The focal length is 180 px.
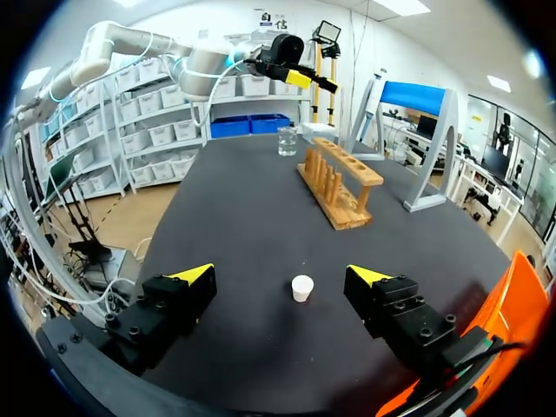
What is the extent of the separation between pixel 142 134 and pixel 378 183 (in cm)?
242.8

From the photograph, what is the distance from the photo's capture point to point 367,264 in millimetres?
213

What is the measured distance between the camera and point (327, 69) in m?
1.987

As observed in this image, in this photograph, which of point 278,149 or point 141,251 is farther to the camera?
point 141,251

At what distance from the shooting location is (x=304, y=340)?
0.138m

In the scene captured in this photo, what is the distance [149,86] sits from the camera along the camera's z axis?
1.548 m

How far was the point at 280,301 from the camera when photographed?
0.581 ft

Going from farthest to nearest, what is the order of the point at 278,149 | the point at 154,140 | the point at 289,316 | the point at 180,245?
1. the point at 154,140
2. the point at 278,149
3. the point at 180,245
4. the point at 289,316

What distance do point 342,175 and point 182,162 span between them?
188.1 cm

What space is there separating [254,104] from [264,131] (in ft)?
2.228

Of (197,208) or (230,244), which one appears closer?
(230,244)

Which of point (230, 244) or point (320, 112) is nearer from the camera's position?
point (230, 244)

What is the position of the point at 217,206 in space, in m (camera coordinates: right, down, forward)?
(-0.119, 0.005, 0.325)

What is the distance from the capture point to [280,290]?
188mm

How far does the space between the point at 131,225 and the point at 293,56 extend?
1926 millimetres

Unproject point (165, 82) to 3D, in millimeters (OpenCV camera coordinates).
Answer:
(-1477, -1545, 1591)

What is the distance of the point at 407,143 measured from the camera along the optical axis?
265.4cm

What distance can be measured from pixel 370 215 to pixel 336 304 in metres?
0.169

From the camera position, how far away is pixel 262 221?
0.292 metres

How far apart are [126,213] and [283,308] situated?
2.223 m

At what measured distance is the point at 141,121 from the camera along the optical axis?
1796 millimetres

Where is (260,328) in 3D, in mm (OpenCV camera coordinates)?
(-21, 123, 150)

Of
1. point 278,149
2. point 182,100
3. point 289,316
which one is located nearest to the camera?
point 289,316
